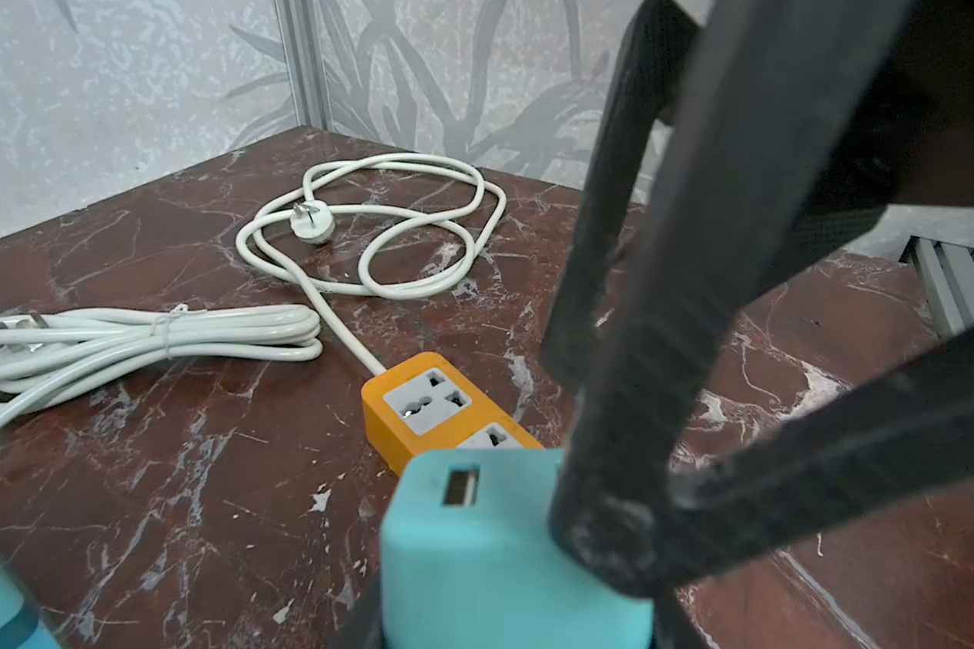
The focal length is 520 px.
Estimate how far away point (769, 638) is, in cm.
21.3
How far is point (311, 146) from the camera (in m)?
0.62
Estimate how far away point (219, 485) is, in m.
0.26
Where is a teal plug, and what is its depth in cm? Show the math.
Location: (516, 645)
Opposite edges: (381, 610), (652, 610)
Size in pixels = 652 − 381 = 271 px
True size ≈ 3.9 cm
Distance = focal length × true size / size in pixels = 520 × 3.9 / 271 = 7.5 cm
